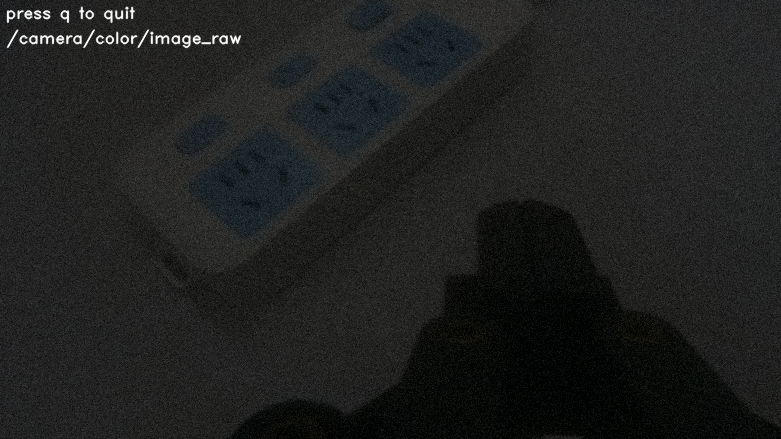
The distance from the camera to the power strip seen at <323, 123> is 19 cm.
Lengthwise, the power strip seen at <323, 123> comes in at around 18 cm.
